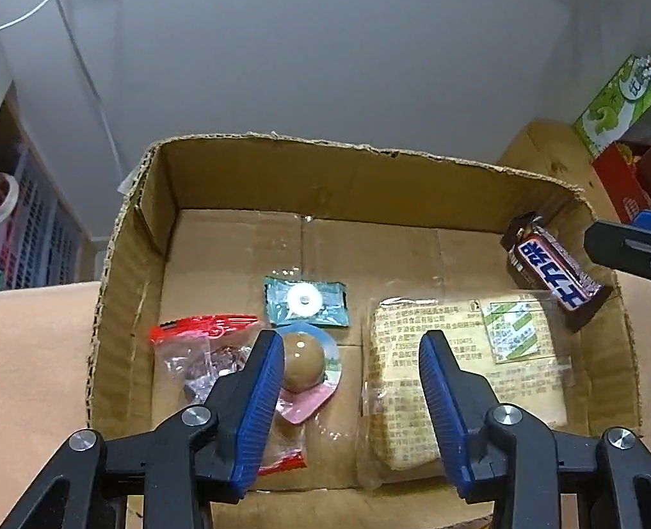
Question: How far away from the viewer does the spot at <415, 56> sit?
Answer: roughly 20.9 inches

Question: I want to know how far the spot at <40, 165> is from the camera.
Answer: roughly 22.1 inches

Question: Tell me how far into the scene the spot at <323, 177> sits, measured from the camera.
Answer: roughly 7.9 inches

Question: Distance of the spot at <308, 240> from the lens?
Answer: roughly 8.8 inches

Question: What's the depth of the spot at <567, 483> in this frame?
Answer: roughly 2.3 inches

